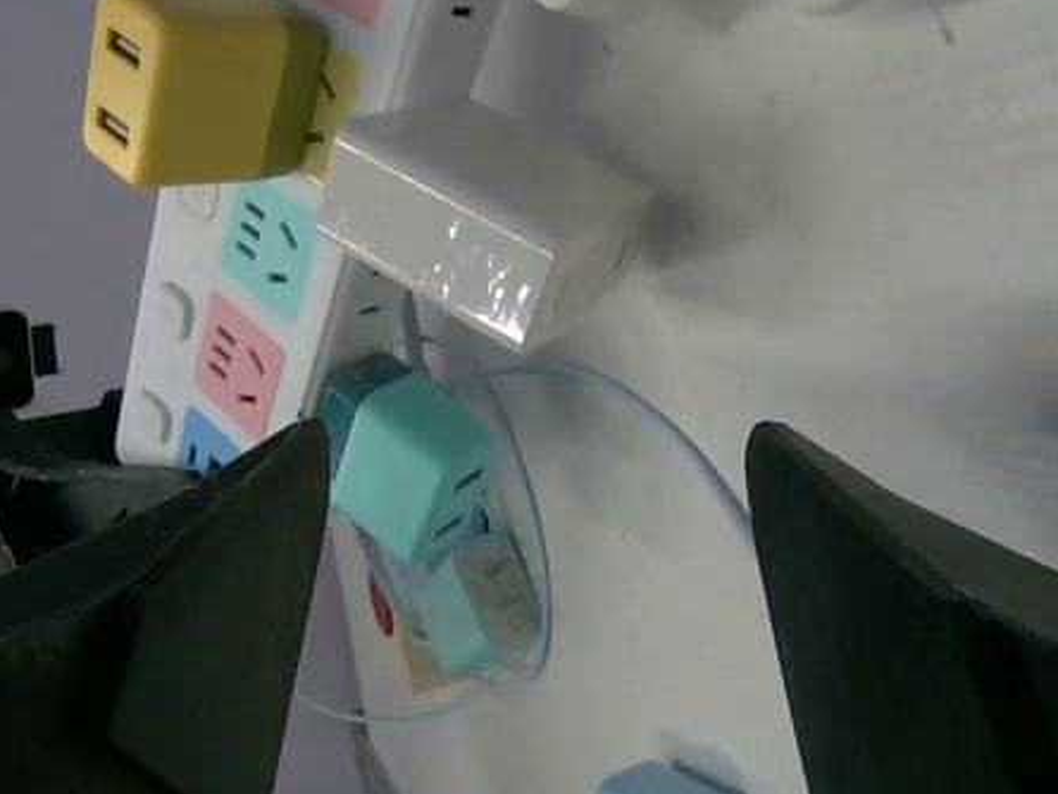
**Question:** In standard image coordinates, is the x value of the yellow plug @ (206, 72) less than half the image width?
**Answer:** Yes

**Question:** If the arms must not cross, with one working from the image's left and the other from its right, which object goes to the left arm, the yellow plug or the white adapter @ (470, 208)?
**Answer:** The yellow plug

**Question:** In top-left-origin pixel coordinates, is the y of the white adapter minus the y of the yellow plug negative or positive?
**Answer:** Positive

